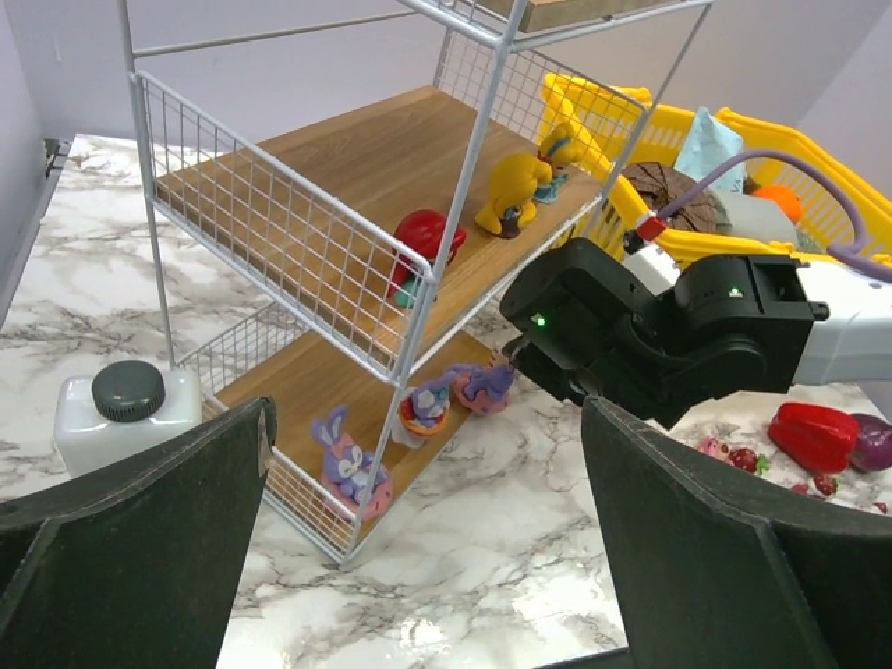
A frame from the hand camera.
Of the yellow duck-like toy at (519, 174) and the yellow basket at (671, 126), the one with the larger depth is the yellow basket.
